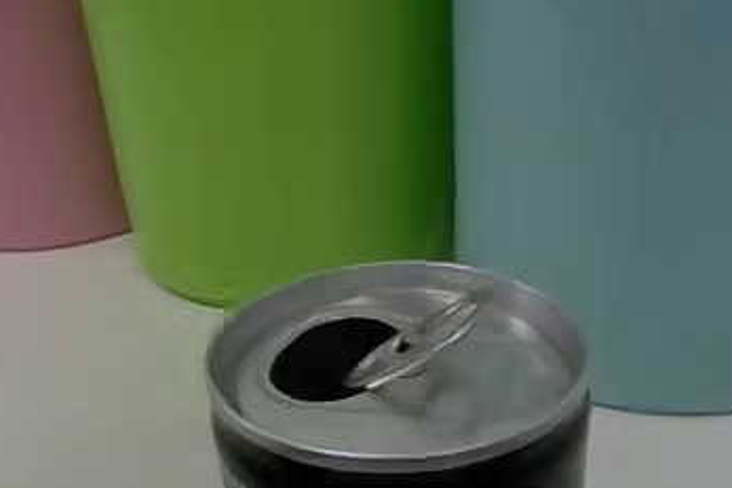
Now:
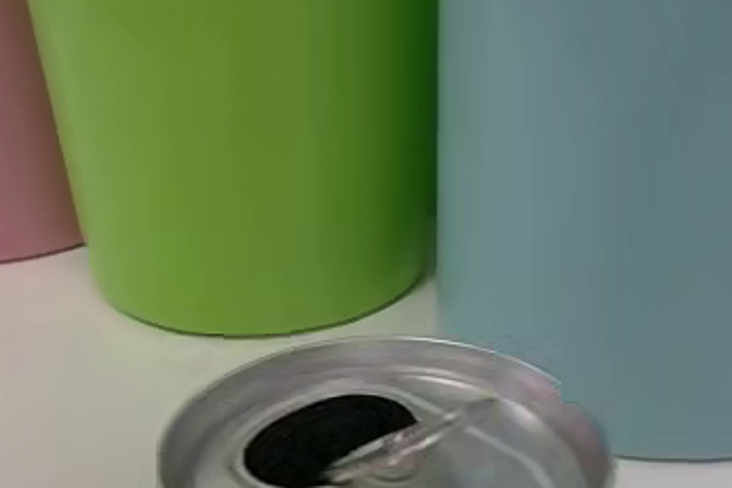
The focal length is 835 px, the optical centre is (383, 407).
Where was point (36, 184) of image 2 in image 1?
[88, 174]
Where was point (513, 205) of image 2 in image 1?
[525, 175]
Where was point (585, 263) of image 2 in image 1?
[591, 225]
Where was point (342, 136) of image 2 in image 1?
[369, 119]
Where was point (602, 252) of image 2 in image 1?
[606, 215]
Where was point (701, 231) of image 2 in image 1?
[696, 193]
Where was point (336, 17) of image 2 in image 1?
[362, 9]
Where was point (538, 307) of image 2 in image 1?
[549, 269]
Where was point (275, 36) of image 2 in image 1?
[307, 28]
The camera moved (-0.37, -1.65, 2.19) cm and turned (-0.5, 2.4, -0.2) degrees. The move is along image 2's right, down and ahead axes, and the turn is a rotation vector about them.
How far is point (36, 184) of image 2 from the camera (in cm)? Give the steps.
Same point in image 1: (88, 174)
Lens distortion: small
Corrected for the turn = (88, 174) rotated by (0.5, -2.4, 0.2) degrees = (48, 161)
Parallax in y = 161 − 184 = -23 px
Pixels from centre = 161 − 407 = -246 px
Depth = (focal length × move down − pixels from centre × move ahead) ÷ parallax = (835 × (-1.65) − (-246) × 2.19) ÷ (-23) = (-1377.75 − (-538.74)) ÷ (-23) = -839.01 ÷ (-23) = 36.5 cm
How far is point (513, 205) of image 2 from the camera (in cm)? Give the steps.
Same point in image 1: (525, 175)
Lens distortion: small
Corrected for the turn = (525, 175) rotated by (0.5, -2.4, 0.2) degrees = (490, 169)
Parallax in y = 169 − 205 = -36 px
Pixels from centre = 169 − 407 = -238 px
Depth = (focal length × move down − pixels from centre × move ahead) ÷ parallax = (835 × (-1.65) − (-238) × 2.19) ÷ (-36) = (-1377.75 − (-521.22)) ÷ (-36) = -856.53 ÷ (-36) = 23.8 cm
